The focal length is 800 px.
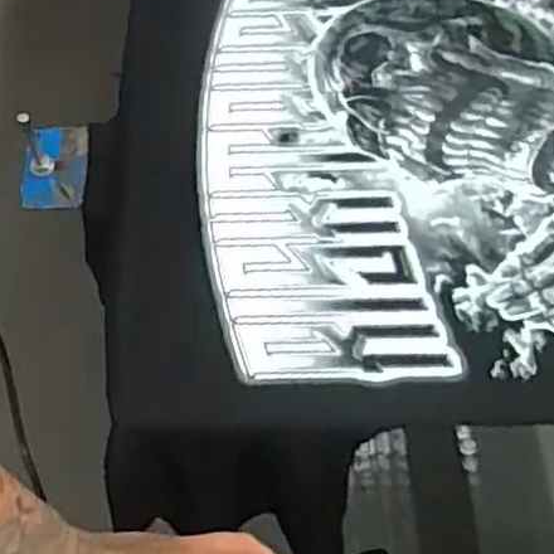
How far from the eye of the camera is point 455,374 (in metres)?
0.51

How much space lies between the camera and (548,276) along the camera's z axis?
1.784 feet

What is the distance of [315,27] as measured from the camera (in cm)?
64.5

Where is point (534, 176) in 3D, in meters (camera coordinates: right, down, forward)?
(0.179, -0.071, 0.584)

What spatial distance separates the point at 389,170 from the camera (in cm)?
58.1

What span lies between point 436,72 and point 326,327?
0.24m

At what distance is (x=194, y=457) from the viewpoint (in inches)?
19.61

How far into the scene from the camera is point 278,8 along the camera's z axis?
25.64 inches

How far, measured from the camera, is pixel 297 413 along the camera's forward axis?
492mm

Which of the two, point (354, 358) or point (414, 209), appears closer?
point (354, 358)

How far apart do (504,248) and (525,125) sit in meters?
0.11

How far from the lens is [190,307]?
51.7 centimetres

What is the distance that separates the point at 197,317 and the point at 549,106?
1.024ft

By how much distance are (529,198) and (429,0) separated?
202 millimetres

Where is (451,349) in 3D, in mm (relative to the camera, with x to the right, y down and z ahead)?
(107, 44, 519)

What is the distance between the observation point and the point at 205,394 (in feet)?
1.62

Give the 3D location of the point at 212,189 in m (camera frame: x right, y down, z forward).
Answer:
(-0.047, -0.062, 0.562)

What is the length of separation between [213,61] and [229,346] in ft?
0.79
